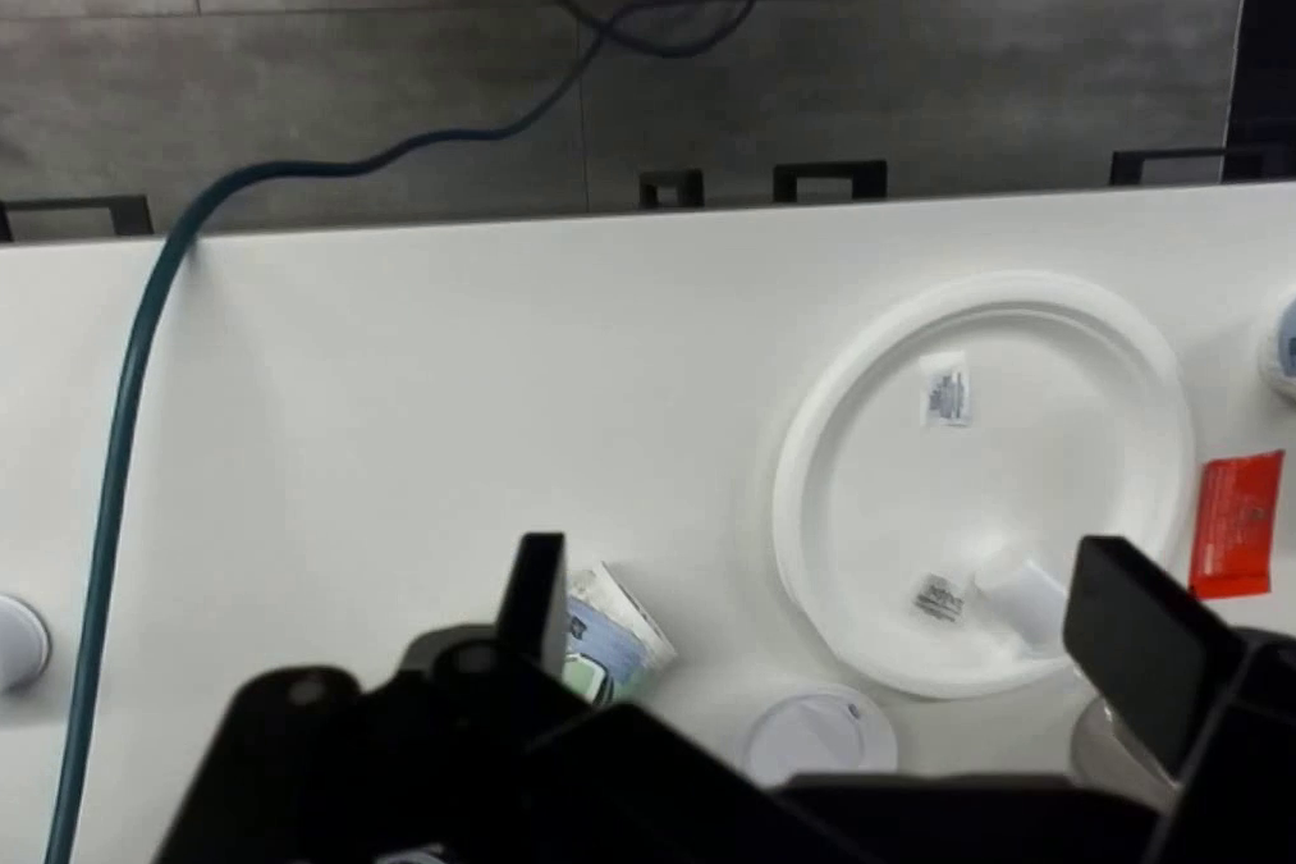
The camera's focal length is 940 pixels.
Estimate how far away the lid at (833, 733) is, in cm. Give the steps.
True size ≈ 8.0 cm
Opposite edges: (745, 743), (894, 727)
Size in the image = √((894 - 745)² + (743 - 727)²) = 150 px
Distance from the camera = focal length · true size / size in the image = 940 · 8.0 / 150 = 50.1 cm
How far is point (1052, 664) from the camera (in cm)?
50.7
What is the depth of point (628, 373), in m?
0.452
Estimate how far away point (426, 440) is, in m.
0.449
